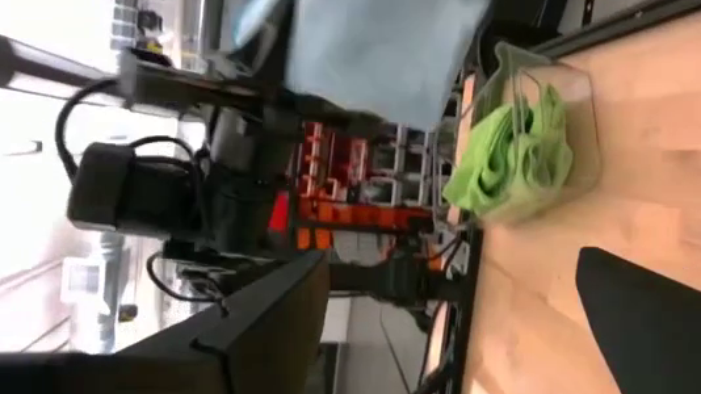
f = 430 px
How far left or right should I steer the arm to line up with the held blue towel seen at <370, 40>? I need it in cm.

Roughly 3.7 centimetres left.

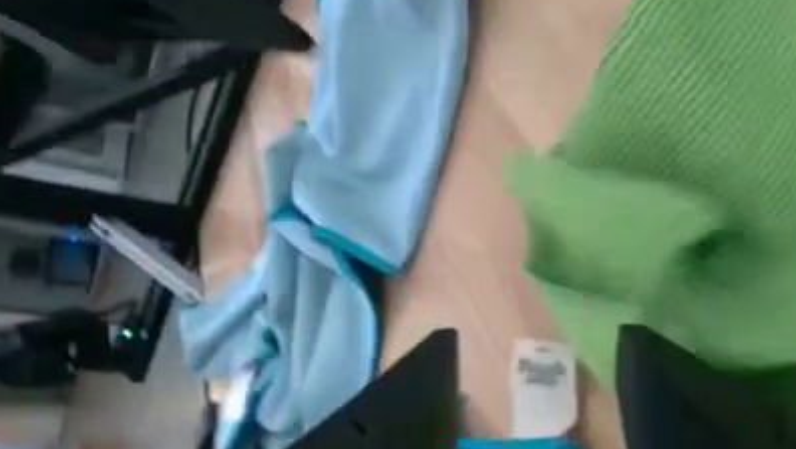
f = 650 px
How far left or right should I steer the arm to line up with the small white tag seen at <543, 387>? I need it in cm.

Roughly 1.4 centimetres right.

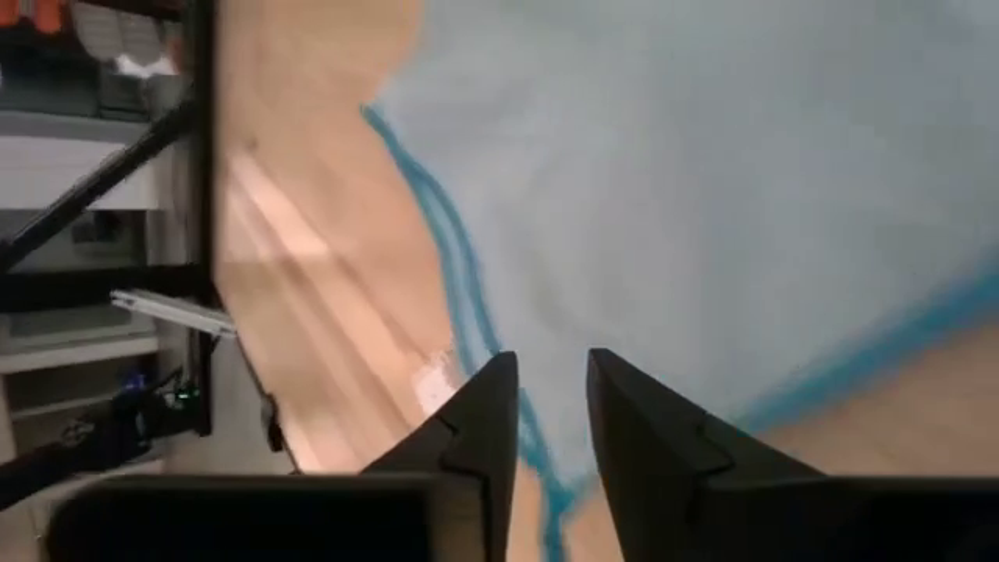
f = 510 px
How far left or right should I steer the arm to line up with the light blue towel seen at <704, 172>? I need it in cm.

Roughly 4.6 centimetres right.

